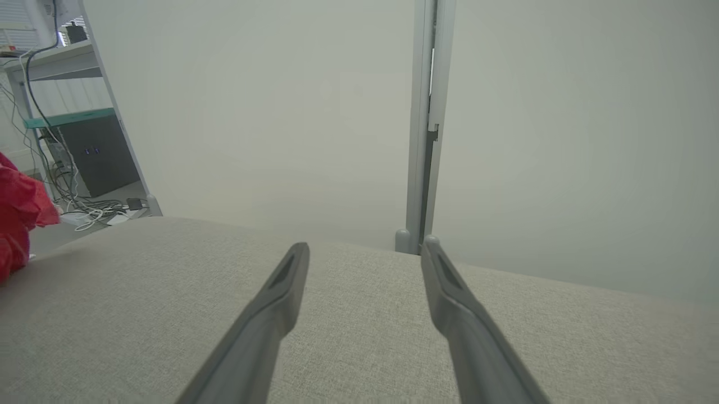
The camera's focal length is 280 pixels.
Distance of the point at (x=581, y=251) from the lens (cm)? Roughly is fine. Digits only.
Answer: 58
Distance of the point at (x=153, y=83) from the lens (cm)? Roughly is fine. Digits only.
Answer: 80
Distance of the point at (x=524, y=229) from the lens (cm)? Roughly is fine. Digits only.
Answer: 60
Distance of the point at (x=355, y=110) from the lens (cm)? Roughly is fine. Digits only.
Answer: 64
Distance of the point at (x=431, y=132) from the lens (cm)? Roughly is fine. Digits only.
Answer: 61
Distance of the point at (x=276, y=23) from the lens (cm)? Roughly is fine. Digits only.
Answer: 61
